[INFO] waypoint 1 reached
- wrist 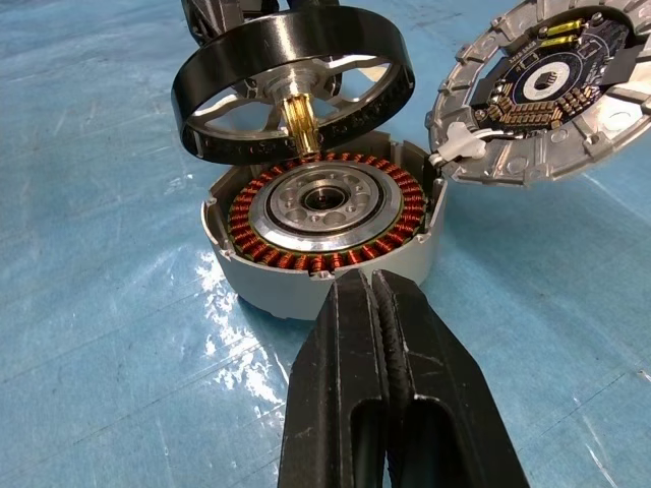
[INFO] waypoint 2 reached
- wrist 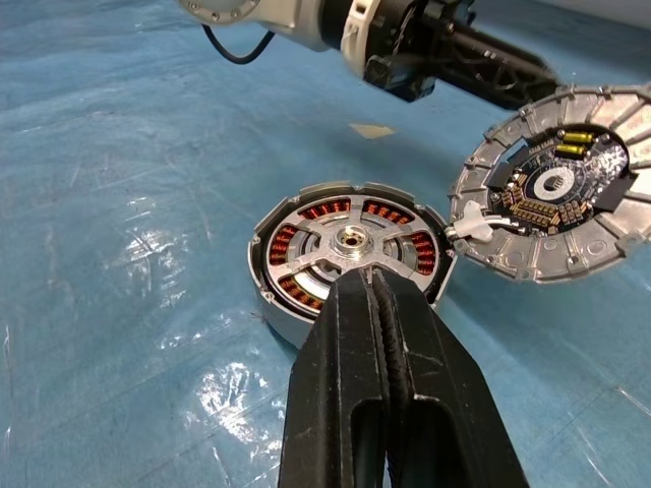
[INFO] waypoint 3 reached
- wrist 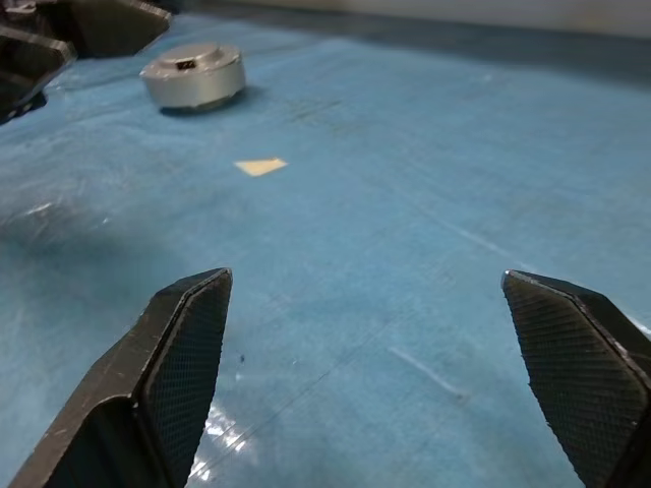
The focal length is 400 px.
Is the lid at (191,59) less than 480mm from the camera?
Yes.
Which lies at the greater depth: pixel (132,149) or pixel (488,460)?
Pixel (132,149).
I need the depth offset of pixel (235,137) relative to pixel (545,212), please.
124mm.
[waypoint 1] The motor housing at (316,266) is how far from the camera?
140mm.
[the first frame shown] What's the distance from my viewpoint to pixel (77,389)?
158mm.
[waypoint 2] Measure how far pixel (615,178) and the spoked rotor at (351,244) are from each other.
104mm.
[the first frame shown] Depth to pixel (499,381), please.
147mm.
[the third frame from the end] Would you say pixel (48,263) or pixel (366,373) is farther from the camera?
Pixel (48,263).
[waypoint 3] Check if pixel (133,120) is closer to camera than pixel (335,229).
No.
